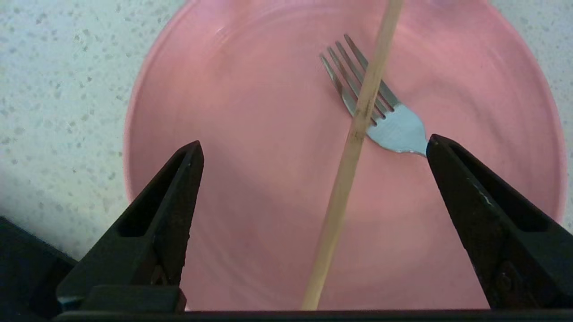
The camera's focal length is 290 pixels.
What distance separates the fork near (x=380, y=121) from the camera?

14.8 cm

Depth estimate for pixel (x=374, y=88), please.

15.2 cm

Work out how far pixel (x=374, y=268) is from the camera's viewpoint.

14.2 cm

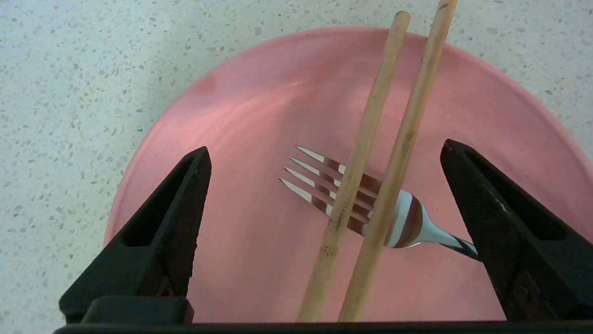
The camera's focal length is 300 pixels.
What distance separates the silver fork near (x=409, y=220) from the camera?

12.2 cm

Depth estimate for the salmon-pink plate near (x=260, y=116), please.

15.2 cm

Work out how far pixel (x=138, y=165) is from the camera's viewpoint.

13.1 cm

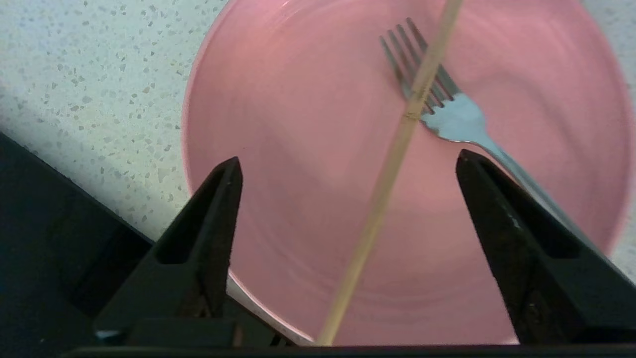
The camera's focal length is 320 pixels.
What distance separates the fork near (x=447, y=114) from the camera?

15.7 cm

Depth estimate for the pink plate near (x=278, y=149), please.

15.9 cm

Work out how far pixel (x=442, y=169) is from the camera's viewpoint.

15.9 cm

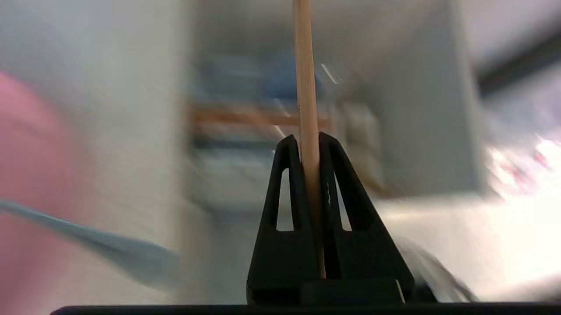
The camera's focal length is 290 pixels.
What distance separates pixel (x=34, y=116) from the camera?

18.2 cm

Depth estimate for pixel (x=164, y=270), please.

18.9 cm

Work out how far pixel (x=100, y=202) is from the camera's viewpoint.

19.3 cm

